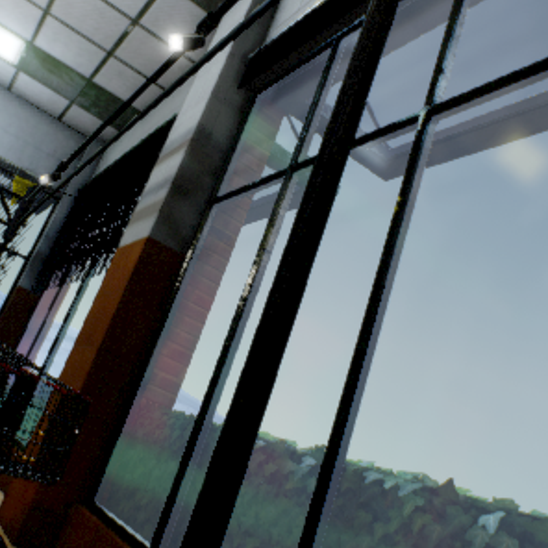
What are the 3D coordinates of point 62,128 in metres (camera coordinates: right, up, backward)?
(-3.56, 2.43, -9.36)

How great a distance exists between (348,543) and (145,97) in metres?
6.89

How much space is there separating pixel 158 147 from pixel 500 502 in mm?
4840

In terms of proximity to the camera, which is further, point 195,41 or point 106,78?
point 106,78

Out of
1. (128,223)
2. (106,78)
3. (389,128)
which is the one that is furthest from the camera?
(106,78)

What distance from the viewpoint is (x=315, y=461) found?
2552mm

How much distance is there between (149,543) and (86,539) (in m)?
0.51

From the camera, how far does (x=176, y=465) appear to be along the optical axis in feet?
11.4

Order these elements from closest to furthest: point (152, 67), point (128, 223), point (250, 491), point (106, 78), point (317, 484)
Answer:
point (317, 484), point (250, 491), point (128, 223), point (152, 67), point (106, 78)

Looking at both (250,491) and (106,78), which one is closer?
(250,491)

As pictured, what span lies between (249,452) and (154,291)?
3.20m

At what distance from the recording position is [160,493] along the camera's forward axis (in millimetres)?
3501

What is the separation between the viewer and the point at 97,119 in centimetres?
889

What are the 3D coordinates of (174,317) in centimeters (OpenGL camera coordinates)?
(-77, -32, -444)

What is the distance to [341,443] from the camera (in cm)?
239

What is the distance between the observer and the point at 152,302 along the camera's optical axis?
4349mm

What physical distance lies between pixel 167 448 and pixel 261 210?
412cm

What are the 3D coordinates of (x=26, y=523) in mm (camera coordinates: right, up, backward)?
(-1598, -1583, -3732)

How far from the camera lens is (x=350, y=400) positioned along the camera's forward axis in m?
2.44

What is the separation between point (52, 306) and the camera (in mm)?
7732

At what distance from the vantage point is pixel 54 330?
76056 mm

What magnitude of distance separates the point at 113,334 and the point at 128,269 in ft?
1.71

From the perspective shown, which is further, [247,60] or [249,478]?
[247,60]
